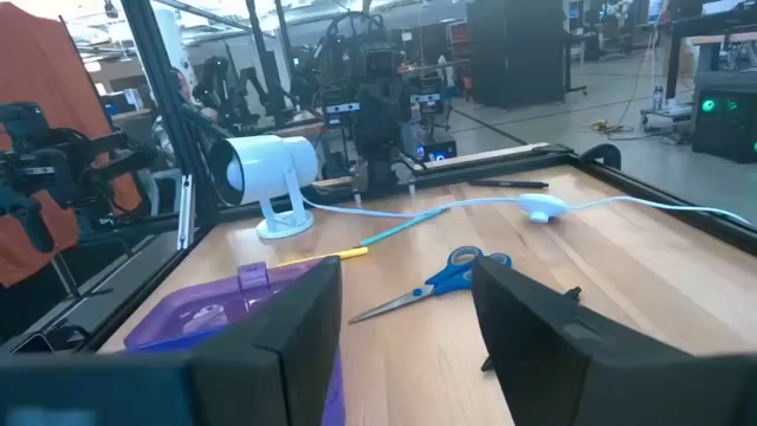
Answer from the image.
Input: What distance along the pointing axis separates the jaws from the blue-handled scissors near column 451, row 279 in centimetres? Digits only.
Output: 28
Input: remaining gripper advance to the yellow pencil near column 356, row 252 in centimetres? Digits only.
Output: 39
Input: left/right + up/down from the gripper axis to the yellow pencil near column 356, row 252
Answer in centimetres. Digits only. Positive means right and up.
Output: [-4, -18]
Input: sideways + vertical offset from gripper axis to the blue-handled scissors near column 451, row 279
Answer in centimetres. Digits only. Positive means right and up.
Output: [7, -16]
